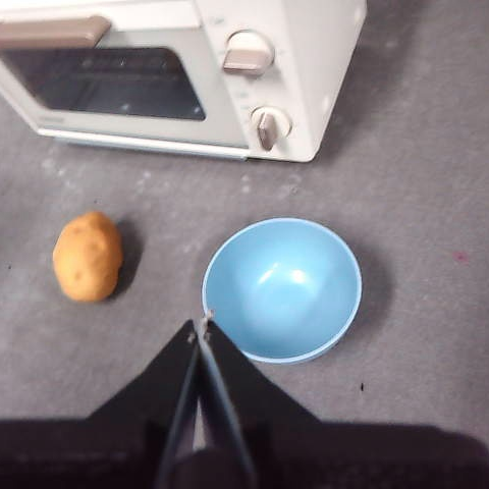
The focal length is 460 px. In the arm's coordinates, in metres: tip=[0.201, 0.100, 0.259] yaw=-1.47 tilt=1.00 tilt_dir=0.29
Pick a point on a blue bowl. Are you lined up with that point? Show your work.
Blue bowl: at (283, 280)
Spot straight below the gripper: (294, 471)
Error right in the picture: about 0.008 m (measured in the arm's xy plane; from this camera angle, the point appears left of the landing spot)
Error up in the picture: about 0.148 m
Picture right, in the arm's axes = (cos(yaw), sin(yaw)) = (cos(-1.47), sin(-1.47)) = (0.101, -0.995)
Picture up, in the arm's axes = (-sin(yaw), cos(yaw)) = (0.995, 0.101)
Move = error right * picture right + error up * picture up = 0.008 * (0.101, -0.995) + 0.148 * (0.995, 0.101) = (0.148, 0.007) m
New position = tip + move = (0.201, 0.100) + (0.148, 0.007) = (0.349, 0.107) m
Length of the move = sqrt(0.148^2 + 0.007^2) = 0.148 m
Lined up (within 0.02 m)? 0.148 >= 0.02, so no
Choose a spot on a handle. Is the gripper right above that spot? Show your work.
Handle: at (63, 33)
Spot straight below the gripper: (294, 471)
Error right in the picture: about -0.128 m
Error up in the picture: about 0.287 m
Picture right, in the arm's axes = (cos(yaw), sin(yaw)) = (cos(-1.47), sin(-1.47)) = (0.101, -0.995)
Picture up, in the arm's axes = (-sin(yaw), cos(yaw)) = (0.995, 0.101)
Move = error right * picture right + error up * picture up = -0.128 * (0.101, -0.995) + 0.287 * (0.995, 0.101) = (0.273, 0.156) m
New position = tip + move = (0.201, 0.100) + (0.273, 0.156) = (0.474, 0.256) m
Length of the move = sqrt(0.273^2 + 0.156^2) = 0.314 m
Lined up (within 0.02 m)? 0.314 >= 0.02, so no
